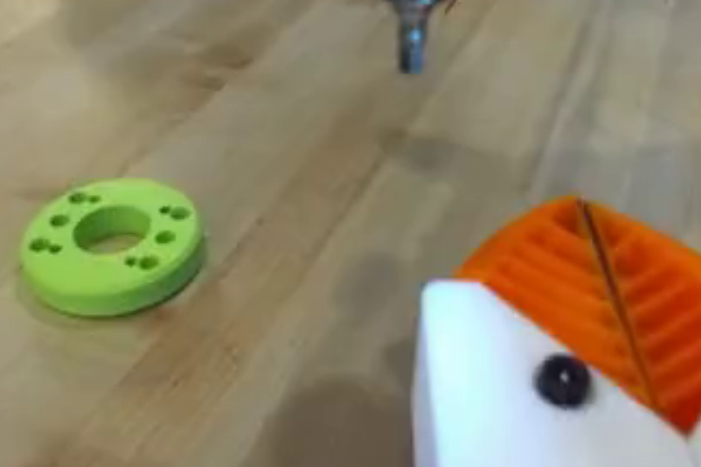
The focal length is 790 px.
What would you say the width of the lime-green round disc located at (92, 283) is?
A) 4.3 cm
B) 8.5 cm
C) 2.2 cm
B

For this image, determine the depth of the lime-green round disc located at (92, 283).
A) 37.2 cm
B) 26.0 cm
A

